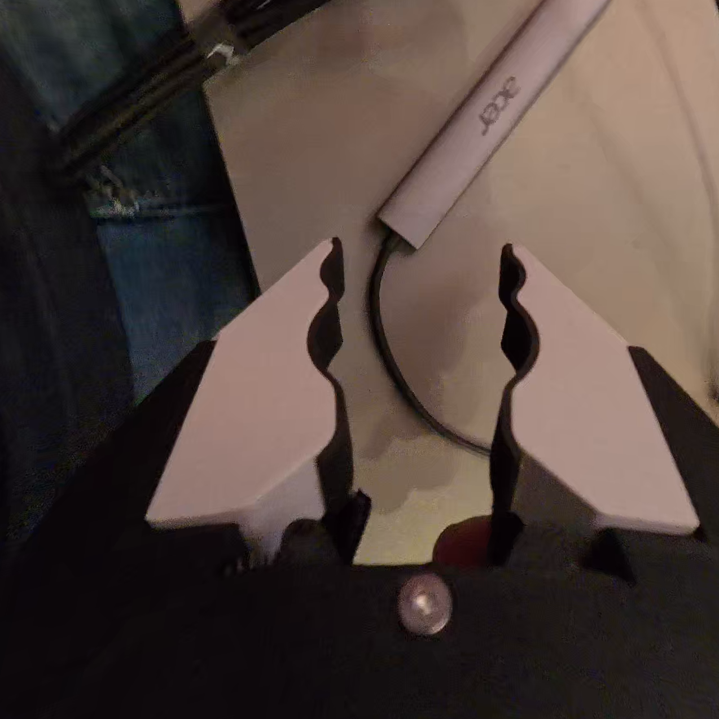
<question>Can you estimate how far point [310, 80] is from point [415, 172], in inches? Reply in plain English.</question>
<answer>The direct distance between point [415, 172] and point [310, 80] works out to 2.1 inches.</answer>
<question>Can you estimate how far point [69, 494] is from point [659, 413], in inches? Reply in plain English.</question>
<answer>The direct distance between point [659, 413] and point [69, 494] works out to 3.6 inches.</answer>
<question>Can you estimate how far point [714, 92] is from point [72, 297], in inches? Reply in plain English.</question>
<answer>The direct distance between point [72, 297] and point [714, 92] works out to 10.5 inches.</answer>
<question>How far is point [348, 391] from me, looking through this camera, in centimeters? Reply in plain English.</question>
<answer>Point [348, 391] has a depth from the camera of 18.3 centimeters.</answer>
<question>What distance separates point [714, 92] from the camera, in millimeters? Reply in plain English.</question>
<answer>From where the picture was taken, point [714, 92] is about 150 millimeters away.</answer>
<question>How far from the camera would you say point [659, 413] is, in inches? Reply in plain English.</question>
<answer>In this image, the depth of point [659, 413] is roughly 2.9 inches.</answer>
